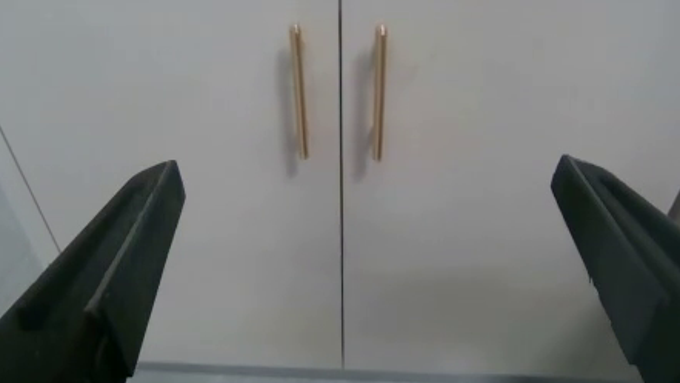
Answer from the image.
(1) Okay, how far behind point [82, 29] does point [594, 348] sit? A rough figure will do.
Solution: 0.28 metres
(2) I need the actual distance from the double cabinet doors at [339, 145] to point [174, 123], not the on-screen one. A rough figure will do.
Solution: 0.18 metres
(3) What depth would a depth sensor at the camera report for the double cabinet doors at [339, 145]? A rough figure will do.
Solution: 0.54 metres
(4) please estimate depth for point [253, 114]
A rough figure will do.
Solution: 0.53 metres
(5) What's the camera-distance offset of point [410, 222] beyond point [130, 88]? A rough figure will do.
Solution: 0.10 metres
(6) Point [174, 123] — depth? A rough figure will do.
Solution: 0.54 metres
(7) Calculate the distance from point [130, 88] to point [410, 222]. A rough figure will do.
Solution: 0.34 metres
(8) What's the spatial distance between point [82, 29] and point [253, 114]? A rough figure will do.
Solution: 0.18 metres
